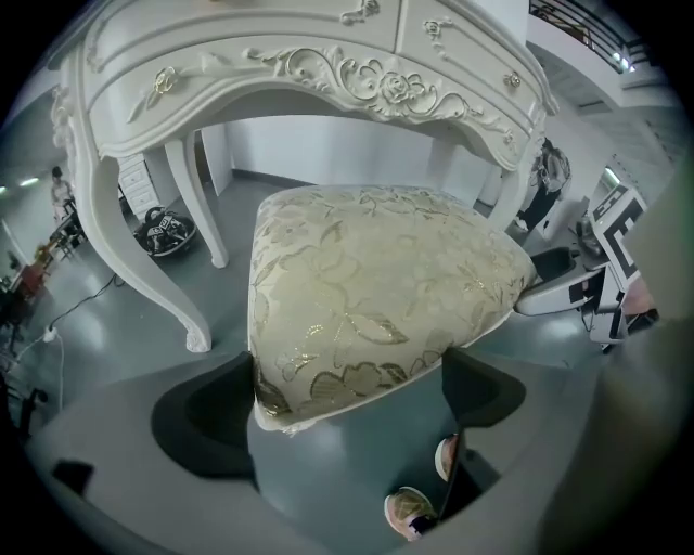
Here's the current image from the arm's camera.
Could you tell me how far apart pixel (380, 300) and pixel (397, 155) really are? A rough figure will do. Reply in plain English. distance from pixel (380, 300) to pixel (397, 155) is roughly 101 cm
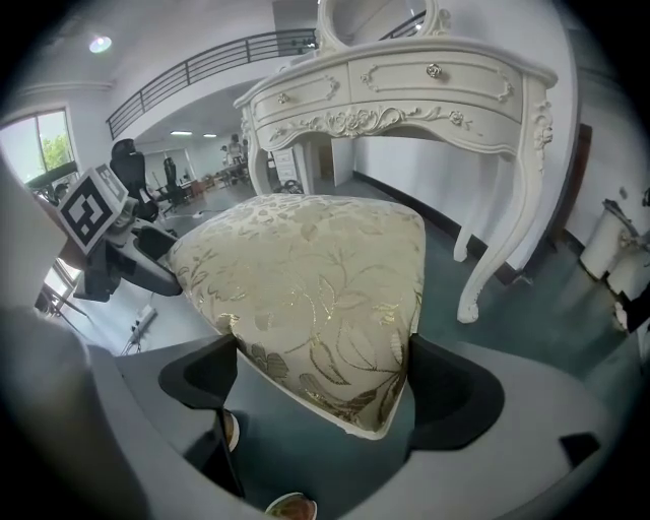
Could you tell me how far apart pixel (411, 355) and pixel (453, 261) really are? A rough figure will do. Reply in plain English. distance from pixel (411, 355) to pixel (453, 261) is roughly 92 cm
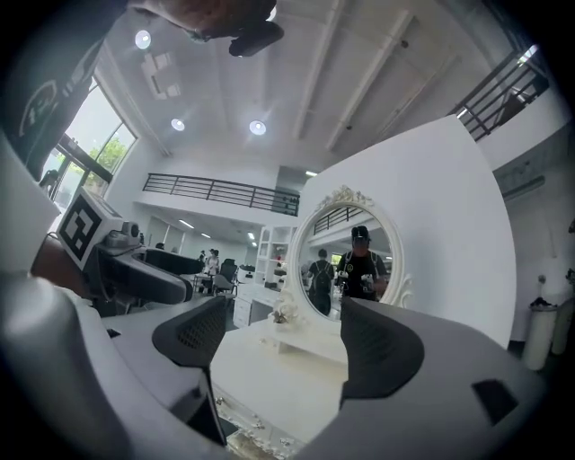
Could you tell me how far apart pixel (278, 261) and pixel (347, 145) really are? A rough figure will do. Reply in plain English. distance from pixel (278, 261) to pixel (347, 145) is roughly 550 cm
